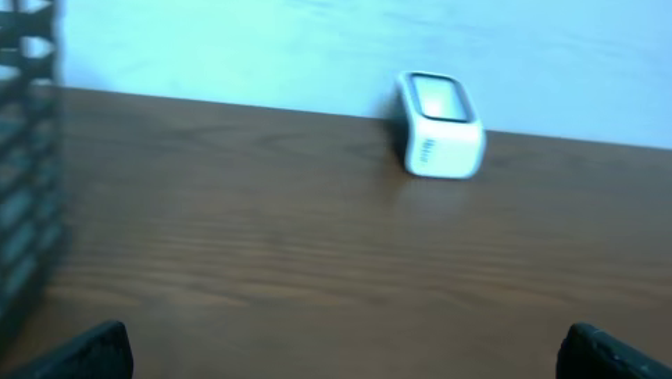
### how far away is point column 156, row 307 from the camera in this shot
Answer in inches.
I'd estimate 11.9 inches.

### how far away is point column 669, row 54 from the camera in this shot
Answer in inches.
I'd estimate 26.6 inches.

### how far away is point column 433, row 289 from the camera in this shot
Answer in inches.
I'd estimate 14.6 inches.

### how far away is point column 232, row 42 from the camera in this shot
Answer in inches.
I'd estimate 22.1 inches.

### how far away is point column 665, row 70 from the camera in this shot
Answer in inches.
I'd estimate 27.2 inches.

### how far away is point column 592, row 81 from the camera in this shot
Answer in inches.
I'd estimate 26.7 inches.

